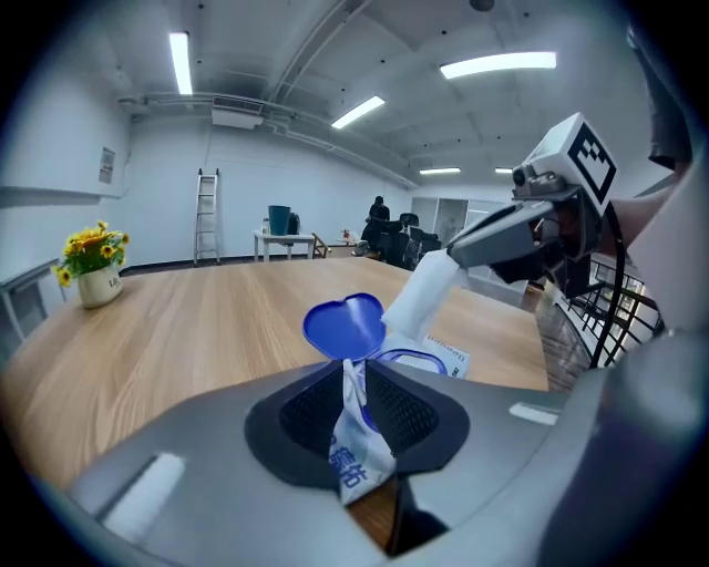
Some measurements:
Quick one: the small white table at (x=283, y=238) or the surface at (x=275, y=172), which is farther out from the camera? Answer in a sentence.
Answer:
That's the surface at (x=275, y=172).
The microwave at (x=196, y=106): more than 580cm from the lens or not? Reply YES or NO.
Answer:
I can't spot any microwave.
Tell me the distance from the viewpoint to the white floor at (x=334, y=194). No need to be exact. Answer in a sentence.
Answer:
I can't answer that: there isn't a white floor in the photo.
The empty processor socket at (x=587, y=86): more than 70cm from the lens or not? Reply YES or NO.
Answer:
No empty processor socket in view, so I can't say.
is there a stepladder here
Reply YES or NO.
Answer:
YES
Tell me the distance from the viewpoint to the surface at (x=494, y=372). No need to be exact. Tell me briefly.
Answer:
Close to 18cm.
